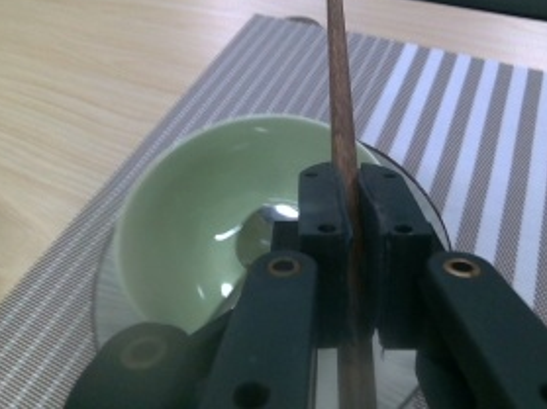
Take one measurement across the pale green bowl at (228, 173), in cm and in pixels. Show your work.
Real span ≈ 10.8 cm
Opposite edges: (135, 306), (271, 117)
Span in the image = √((271 − 135)² + (306 − 117)²) = 233 px
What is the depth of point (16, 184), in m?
0.30
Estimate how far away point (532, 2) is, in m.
0.80
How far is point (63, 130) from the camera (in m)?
0.33
